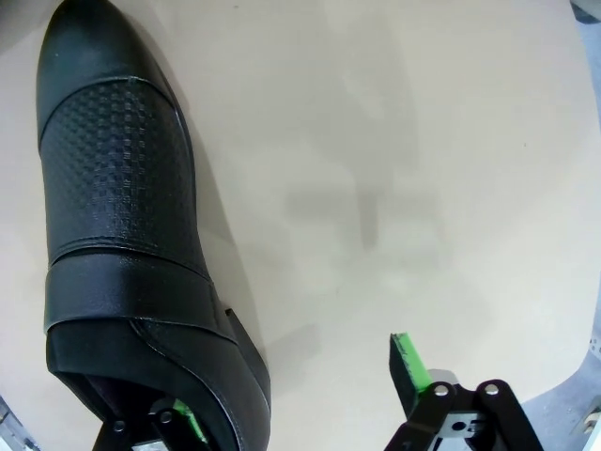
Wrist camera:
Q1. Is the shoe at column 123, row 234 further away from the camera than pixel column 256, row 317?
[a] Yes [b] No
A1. [b]

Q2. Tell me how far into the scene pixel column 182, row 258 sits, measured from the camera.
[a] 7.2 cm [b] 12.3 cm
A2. [b]

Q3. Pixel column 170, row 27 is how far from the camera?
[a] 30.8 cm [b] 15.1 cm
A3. [b]

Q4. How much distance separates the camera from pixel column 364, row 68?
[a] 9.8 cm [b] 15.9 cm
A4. [b]

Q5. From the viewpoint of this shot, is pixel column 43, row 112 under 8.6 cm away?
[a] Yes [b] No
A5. [b]

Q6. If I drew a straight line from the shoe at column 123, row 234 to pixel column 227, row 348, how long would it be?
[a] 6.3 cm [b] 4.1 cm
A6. [a]

